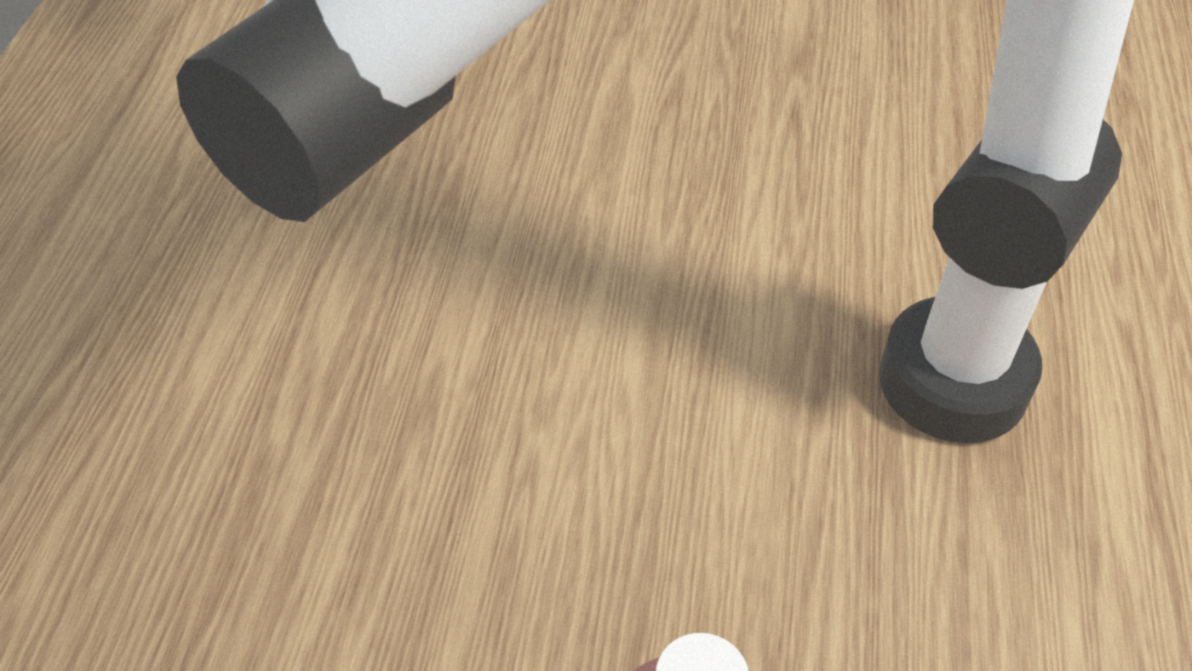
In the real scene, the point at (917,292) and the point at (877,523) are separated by 16.8 cm, point to point.
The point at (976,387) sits 64.9 cm from the camera.
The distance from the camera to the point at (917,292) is 73.9 cm.
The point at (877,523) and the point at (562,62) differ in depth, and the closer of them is the point at (877,523).
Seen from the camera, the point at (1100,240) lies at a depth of 76.7 cm.
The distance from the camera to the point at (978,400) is 64.4 cm.
